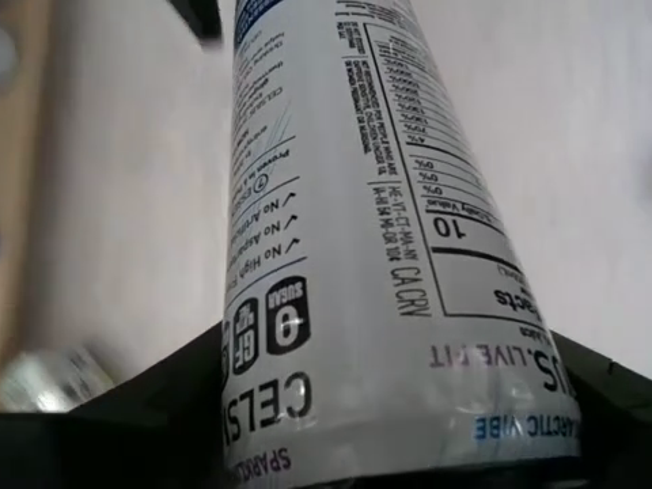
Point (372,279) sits 64 millimetres from the camera.
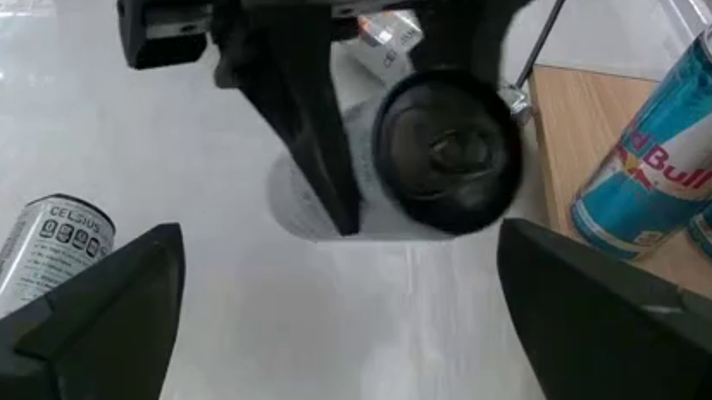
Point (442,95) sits 183 millimetres from the camera.
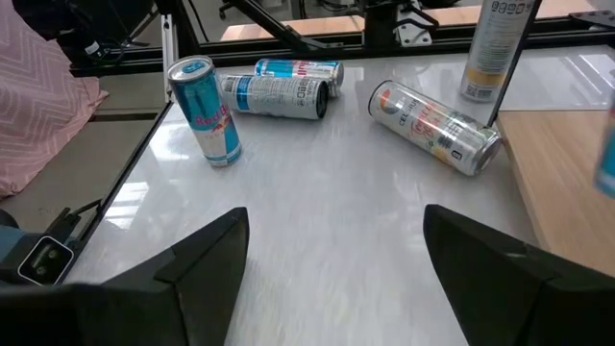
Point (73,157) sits 1805 millimetres from the camera.
